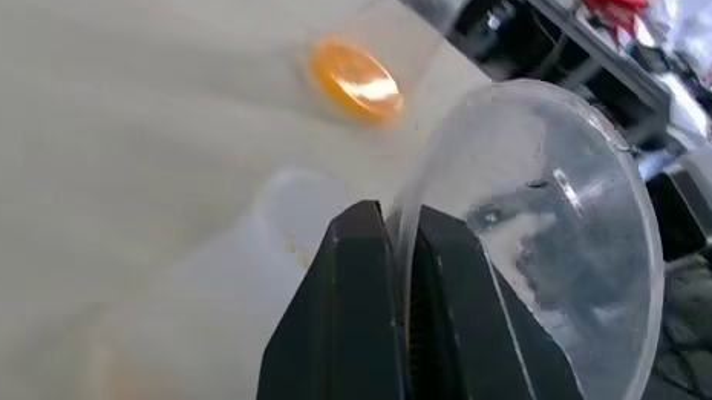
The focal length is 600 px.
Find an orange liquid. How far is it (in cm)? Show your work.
Location: (349, 75)
Edge pixels: (316, 46), (394, 116)
Apparent span = √((394 - 316)² + (116 - 46)²) = 105 px
Physical span ≈ 9.3 cm
Depth = focal length × physical span / apparent span = 600 × 9.3 / 105 = 53.1 cm
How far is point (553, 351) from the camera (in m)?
0.067
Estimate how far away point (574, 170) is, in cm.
15.1
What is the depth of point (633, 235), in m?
0.148
